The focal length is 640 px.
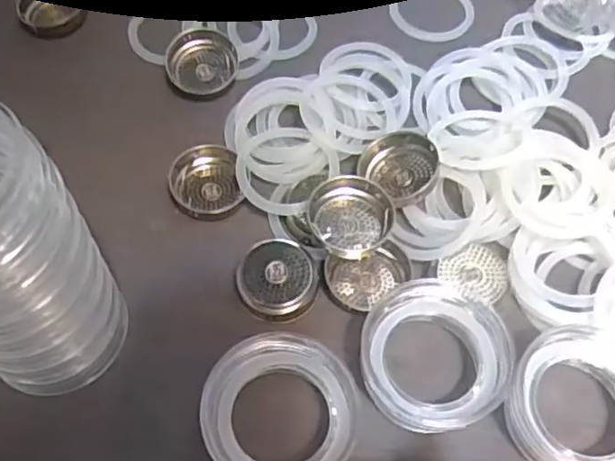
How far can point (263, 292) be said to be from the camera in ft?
1.080

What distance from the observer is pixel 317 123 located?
0.375 m

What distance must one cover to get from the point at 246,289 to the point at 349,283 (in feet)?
0.183

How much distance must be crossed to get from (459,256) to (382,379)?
3.22 inches

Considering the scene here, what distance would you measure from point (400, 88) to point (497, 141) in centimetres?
6.9

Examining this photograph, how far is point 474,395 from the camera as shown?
1.003 ft

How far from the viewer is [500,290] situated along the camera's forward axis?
0.337 metres

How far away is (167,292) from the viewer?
34.3 centimetres

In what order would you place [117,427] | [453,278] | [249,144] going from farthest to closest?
[249,144], [453,278], [117,427]

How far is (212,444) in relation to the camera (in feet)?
0.898

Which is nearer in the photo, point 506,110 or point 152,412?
point 152,412

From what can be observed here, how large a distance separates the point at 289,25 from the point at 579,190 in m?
0.213

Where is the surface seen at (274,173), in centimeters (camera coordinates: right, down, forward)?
(-2.0, -3.3, 37.3)

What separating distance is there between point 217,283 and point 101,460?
106 millimetres

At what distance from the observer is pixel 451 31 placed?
0.445m

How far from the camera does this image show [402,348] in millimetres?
330

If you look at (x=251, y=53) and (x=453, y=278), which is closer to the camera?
(x=453, y=278)

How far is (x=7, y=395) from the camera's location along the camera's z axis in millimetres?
303

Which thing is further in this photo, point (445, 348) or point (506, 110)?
point (506, 110)

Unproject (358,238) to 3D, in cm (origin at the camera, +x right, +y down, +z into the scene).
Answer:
(2.8, 0.4, 34.9)

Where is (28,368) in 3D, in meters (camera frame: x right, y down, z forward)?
(-0.124, 0.061, 0.280)

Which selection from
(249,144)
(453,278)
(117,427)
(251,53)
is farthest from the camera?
(251,53)

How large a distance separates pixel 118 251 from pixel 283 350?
0.368 feet
